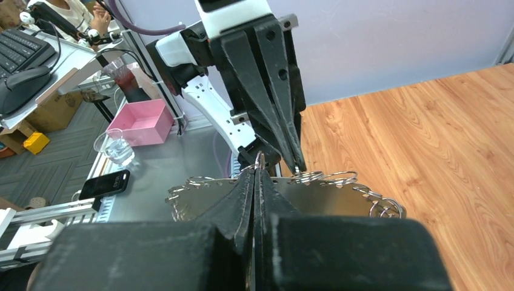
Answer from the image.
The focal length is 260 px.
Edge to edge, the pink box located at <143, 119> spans two hundred three millimetres.
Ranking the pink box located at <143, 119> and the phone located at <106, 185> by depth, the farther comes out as the pink box.
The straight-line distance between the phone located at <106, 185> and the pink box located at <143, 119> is two hundred eighty millimetres.
